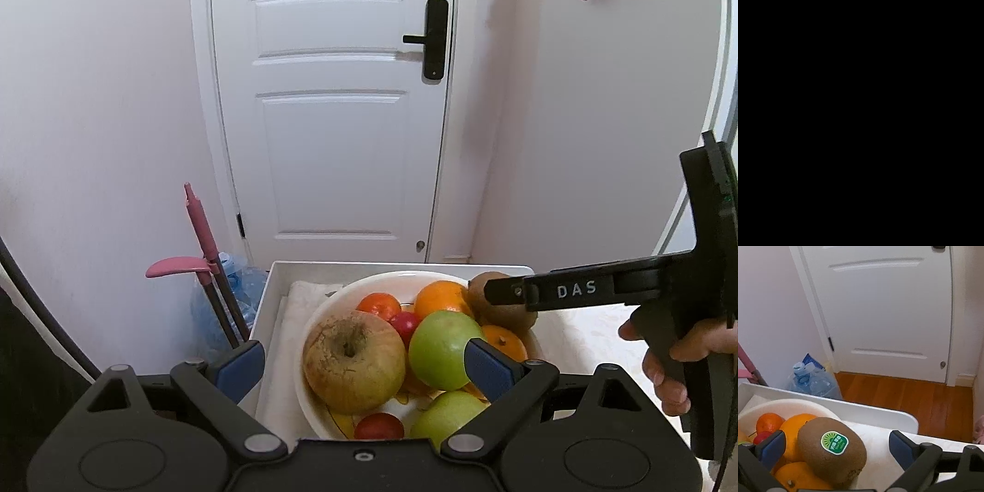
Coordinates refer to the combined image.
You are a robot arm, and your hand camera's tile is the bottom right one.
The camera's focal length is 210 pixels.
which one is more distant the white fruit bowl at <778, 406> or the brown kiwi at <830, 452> white fruit bowl
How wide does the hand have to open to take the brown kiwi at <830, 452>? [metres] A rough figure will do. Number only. 0.06
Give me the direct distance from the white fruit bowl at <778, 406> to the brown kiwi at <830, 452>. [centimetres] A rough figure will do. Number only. 13
